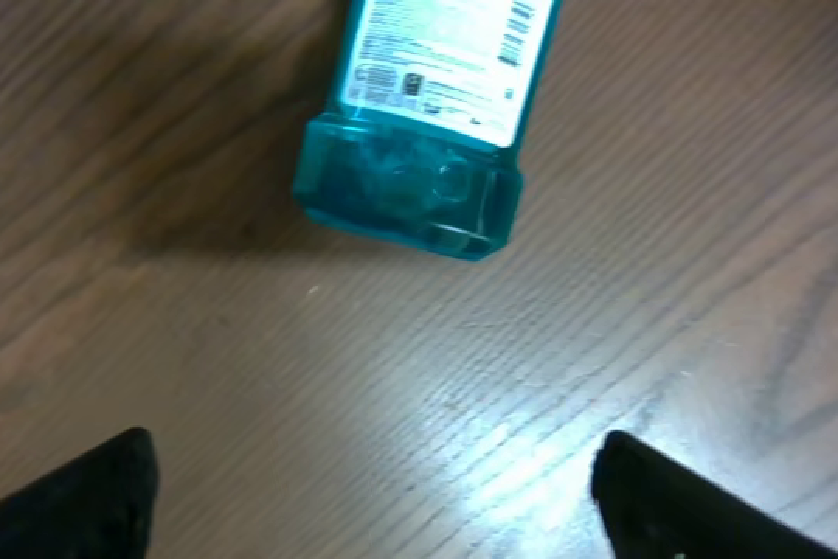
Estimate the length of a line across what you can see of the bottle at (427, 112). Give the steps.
True size ≈ 6.3 cm
Edges: (330, 92), (524, 132)
Size in the image = √((524 - 330)² + (132 - 92)²) = 198 px
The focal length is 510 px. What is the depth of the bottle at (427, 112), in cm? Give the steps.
Distance from the camera = focal length × true size / size in the image = 510 × 6.3 / 198 = 16.2 cm
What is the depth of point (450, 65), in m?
0.152
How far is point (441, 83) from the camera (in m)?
0.153
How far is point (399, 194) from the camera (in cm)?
15.7
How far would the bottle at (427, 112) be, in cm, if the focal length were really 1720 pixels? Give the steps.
Distance from the camera = focal length × true size / size in the image = 1720 × 6.3 / 198 = 54.7 cm
